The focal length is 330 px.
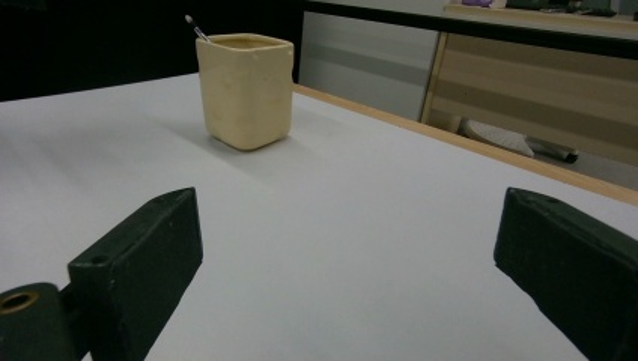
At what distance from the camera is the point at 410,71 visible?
1.478 m

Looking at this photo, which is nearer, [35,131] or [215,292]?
[215,292]

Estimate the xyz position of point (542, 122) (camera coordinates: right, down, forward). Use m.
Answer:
(0.869, -0.223, 1.259)

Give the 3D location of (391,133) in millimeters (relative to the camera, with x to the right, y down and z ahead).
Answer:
(99, -64, 442)

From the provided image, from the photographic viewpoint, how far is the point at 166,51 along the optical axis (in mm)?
1039

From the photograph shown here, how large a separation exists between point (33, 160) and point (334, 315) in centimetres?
32.8

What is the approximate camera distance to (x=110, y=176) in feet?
0.986

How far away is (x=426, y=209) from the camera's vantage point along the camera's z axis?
0.290m

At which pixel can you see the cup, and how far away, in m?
(246, 86), 0.321 m

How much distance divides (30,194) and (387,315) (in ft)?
0.978

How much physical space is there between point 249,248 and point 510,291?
0.180 m

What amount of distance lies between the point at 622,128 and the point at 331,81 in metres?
1.222

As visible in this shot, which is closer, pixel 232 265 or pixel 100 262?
pixel 100 262

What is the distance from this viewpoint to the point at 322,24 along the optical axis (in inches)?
65.12

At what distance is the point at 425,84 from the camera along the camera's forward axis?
146.3cm

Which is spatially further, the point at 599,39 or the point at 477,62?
the point at 477,62

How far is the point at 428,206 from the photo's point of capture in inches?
11.60

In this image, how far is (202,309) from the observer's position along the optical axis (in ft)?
0.619
